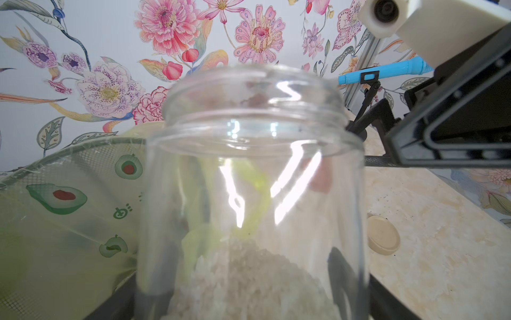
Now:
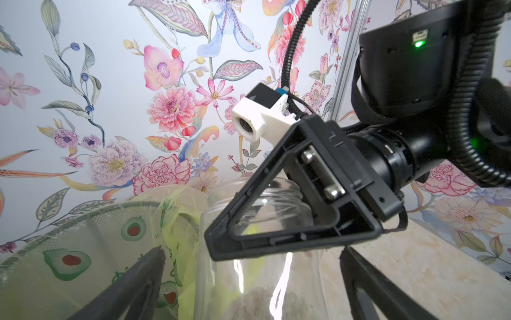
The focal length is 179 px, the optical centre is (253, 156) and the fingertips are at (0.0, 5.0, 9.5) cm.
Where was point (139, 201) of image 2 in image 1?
[128, 137]
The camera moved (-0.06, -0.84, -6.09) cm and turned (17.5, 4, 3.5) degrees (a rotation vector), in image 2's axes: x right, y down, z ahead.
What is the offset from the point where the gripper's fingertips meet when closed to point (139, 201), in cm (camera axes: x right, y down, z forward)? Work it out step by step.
In image 1: (128, 137)
Lens distortion: small
Corrected for the turn = (128, 137) rotated by (-17.5, -4, -3.5) degrees = (106, 201)
Parallax in x = 106 - 139 = -33 px
Pixels from centre = 106 - 253 = -147 px
Depth = (focal length * move right - pixels from centre * move ahead) / parallax = (179 * (-0.06) - (-147) * (-6.09)) / (-33) = (-10.74 - 895.23) / (-33) = -905.97 / (-33) = 27.5 cm
Right of the camera ≈ -17.5 cm
Down from the camera ≈ 6.5 cm
From the fingertips = (right, down, depth) - fingertips = (-17.5, 6.5, 27.5) - (0.0, 5.0, 9.5) = (-17.5, 1.5, 18.0) cm
Between the fingers? no
